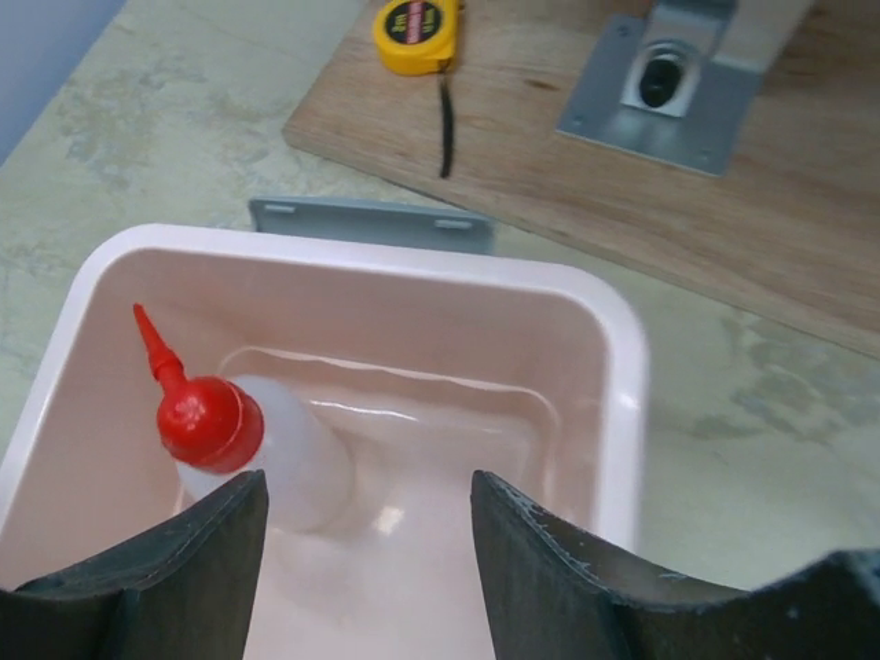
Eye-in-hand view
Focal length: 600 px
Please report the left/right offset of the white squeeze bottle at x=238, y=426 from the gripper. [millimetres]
left: 46 millimetres
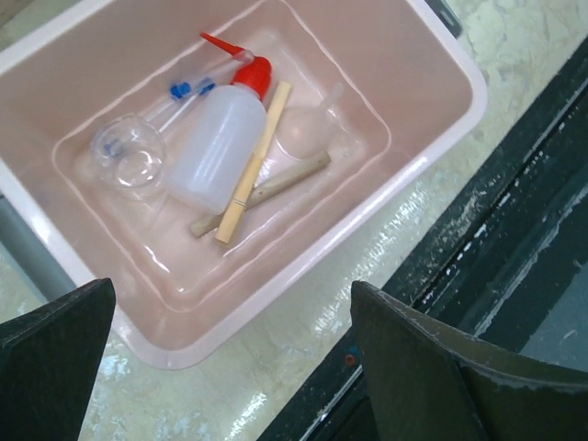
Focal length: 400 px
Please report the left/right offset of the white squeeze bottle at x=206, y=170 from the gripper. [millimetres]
left: 30 millimetres
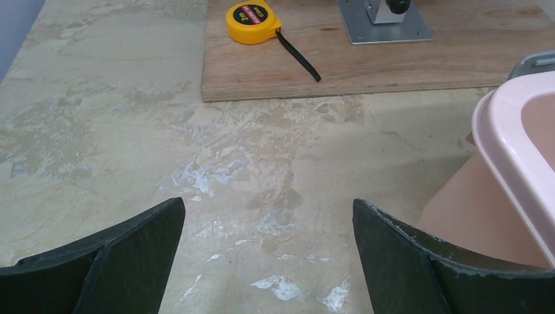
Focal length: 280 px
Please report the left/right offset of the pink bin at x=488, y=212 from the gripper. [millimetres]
right: 111 millimetres
